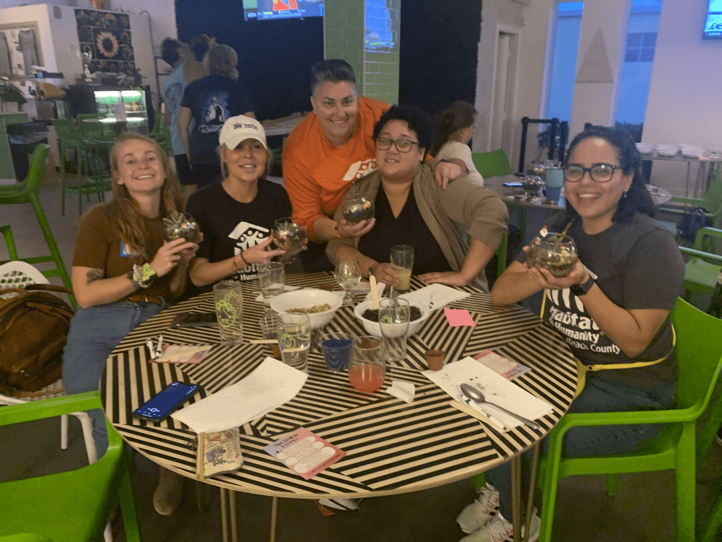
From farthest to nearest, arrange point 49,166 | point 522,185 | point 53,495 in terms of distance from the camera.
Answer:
point 49,166 > point 522,185 > point 53,495

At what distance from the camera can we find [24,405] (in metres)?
1.39

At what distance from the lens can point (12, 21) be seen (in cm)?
960

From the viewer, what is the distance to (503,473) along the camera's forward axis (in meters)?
1.60

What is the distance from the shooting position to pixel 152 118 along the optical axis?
10114 millimetres

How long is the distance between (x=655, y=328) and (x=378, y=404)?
2.86 feet

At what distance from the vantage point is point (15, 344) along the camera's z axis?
178 centimetres

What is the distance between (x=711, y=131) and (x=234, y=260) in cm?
663

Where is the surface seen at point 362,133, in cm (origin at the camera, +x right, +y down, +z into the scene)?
(1, -72, 266)

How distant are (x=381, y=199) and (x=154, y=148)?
39.5 inches

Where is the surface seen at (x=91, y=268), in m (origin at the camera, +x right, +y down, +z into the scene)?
(-1.02, -0.01, 1.93)

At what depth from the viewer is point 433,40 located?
584cm

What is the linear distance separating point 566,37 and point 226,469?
9.84m

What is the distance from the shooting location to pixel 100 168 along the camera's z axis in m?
6.71

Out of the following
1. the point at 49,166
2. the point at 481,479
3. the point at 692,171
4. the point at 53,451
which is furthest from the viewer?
the point at 49,166

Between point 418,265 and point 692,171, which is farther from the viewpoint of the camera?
point 692,171

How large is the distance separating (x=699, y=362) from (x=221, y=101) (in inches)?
149

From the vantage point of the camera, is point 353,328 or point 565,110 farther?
point 565,110

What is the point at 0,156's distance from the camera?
283 inches

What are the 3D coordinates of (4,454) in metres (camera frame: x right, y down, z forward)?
(-1.63, 0.83, 2.32)

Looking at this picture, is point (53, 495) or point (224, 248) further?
point (224, 248)

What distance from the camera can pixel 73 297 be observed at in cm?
309

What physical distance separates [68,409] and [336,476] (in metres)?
0.85
